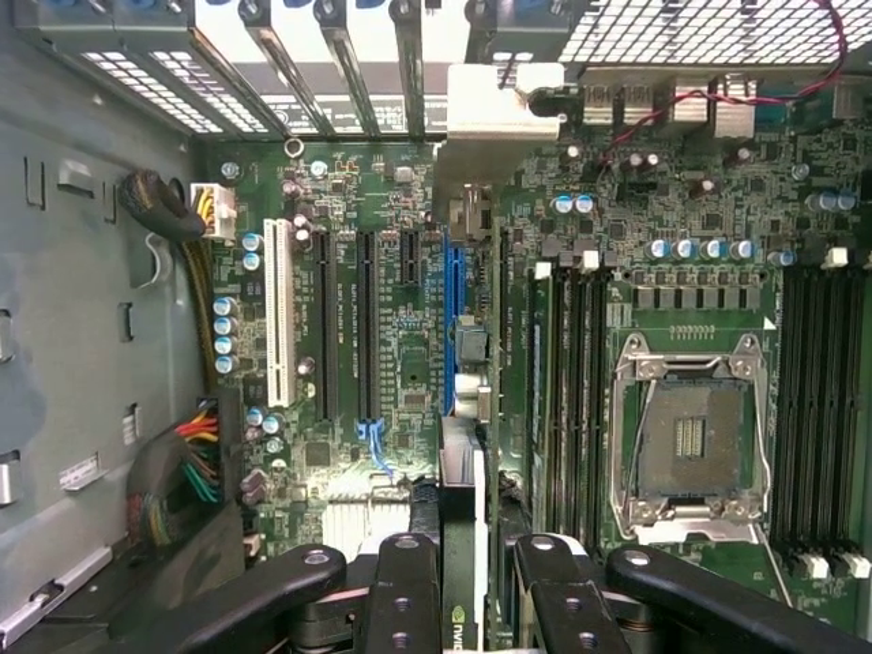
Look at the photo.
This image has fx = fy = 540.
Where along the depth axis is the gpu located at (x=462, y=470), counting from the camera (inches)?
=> The camera is 5.4 inches from the gpu located at (x=462, y=470).
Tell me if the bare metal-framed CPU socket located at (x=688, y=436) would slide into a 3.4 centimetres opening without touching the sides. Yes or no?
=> no
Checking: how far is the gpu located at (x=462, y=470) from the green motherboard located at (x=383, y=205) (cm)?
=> Somewhere around 15.4 centimetres.
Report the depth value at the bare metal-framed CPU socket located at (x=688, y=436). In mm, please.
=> Close to 262 millimetres.
